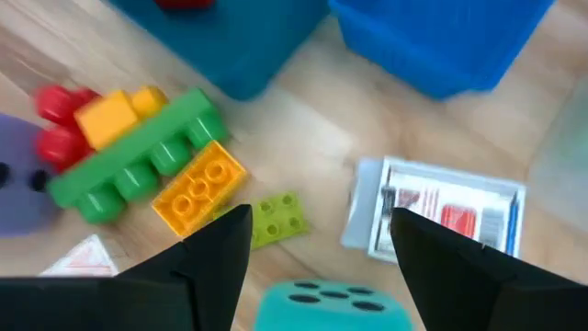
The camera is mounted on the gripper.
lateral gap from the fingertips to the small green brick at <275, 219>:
2.4 cm left.
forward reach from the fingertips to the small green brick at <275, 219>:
8.9 cm.
